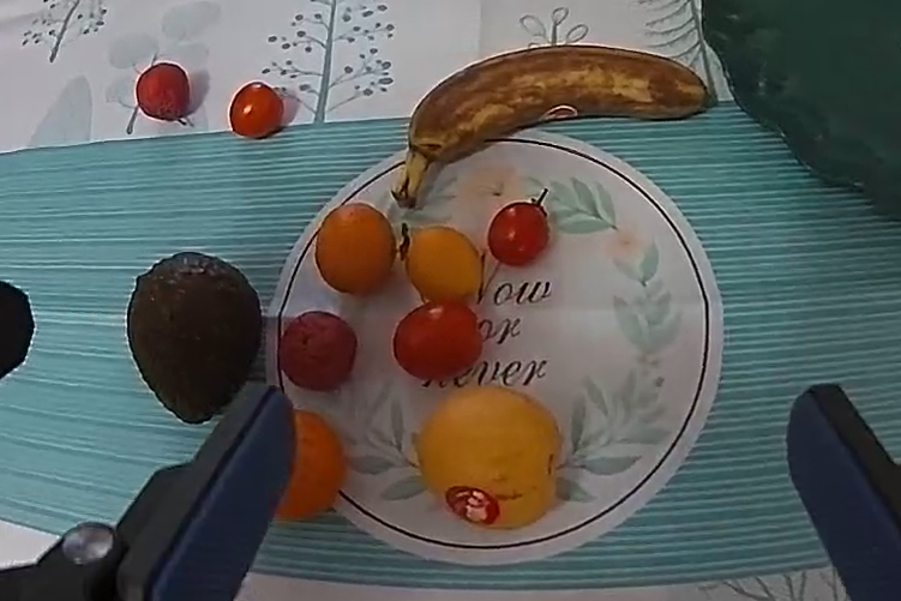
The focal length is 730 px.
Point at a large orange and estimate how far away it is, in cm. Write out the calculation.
Pixel: (488, 457)
Endpoints: (414, 449), (560, 463)
Size in pixels = sqrt((560 - 414)**2 + (463 - 449)**2) = 147 px
Physical size ~ 5.4 cm
Depth = focal length * physical size / size in pixels = 730 * 5.4 / 147 = 26.8 cm
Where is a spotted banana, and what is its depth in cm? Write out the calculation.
Pixel: (552, 95)
Endpoints: (408, 146), (673, 60)
Size in pixels = sqrt((673 - 408)**2 + (146 - 60)**2) = 279 px
Physical size ~ 13.4 cm
Depth = focal length * physical size / size in pixels = 730 * 13.4 / 279 = 35.1 cm
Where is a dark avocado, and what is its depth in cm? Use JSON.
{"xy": [194, 335], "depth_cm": 27.1}
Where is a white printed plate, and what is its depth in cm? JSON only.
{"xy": [636, 317], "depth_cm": 31.5}
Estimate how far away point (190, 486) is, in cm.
8.4
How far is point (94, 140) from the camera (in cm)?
39.1
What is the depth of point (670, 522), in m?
0.269
